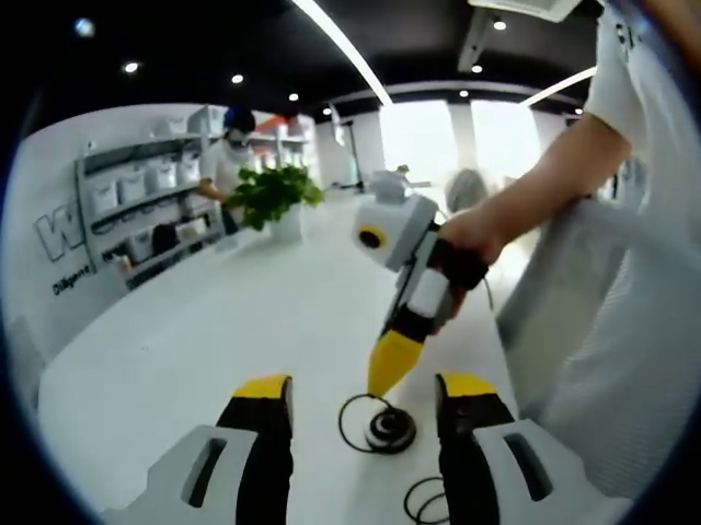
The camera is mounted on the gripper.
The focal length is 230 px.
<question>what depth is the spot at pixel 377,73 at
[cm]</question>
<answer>324.9 centimeters from the camera.</answer>
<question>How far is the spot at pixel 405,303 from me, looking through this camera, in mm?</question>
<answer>Approximately 164 millimeters.</answer>
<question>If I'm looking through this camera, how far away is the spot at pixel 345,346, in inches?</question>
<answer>Roughly 11.3 inches from the viewpoint.</answer>
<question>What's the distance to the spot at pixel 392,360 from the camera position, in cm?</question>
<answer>Estimated at 14.9 centimeters.</answer>
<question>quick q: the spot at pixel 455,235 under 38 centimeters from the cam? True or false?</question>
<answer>True</answer>
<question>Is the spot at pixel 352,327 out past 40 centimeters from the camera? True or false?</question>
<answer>False</answer>
